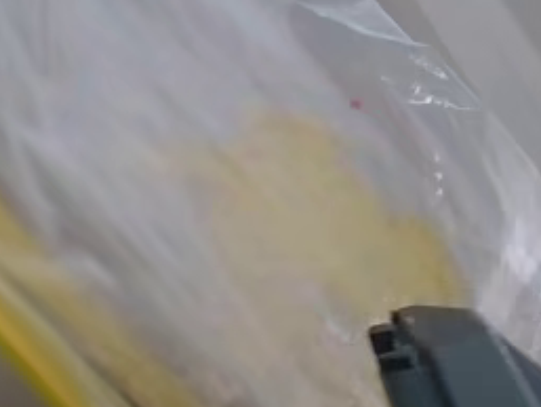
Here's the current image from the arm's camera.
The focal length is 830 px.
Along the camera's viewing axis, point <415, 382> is 0.07 meters out.
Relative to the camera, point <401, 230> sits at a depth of 0.16 meters.
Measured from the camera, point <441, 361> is 0.07 meters away.
